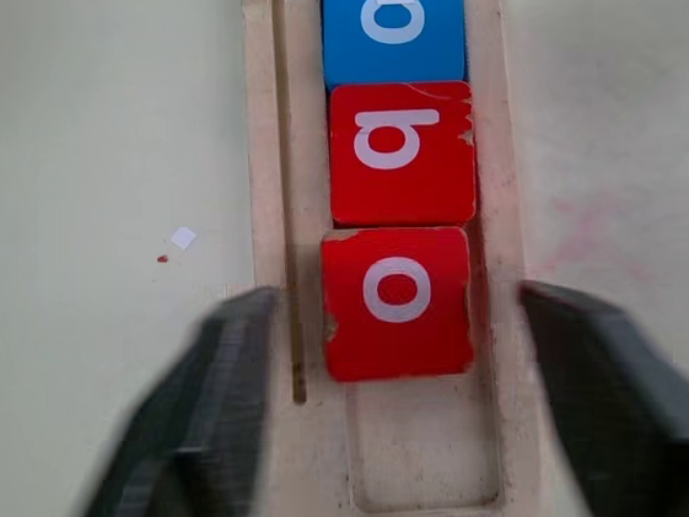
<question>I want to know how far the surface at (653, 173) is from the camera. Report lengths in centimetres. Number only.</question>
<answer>10.6</answer>
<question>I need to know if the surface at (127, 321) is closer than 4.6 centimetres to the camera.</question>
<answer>nope</answer>
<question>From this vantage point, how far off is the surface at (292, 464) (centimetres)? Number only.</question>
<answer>10.3</answer>
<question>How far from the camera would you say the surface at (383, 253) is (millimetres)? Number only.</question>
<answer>96</answer>
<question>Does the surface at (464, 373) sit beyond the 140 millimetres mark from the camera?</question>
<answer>nope</answer>
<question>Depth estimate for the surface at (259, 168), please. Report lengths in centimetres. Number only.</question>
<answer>10.9</answer>
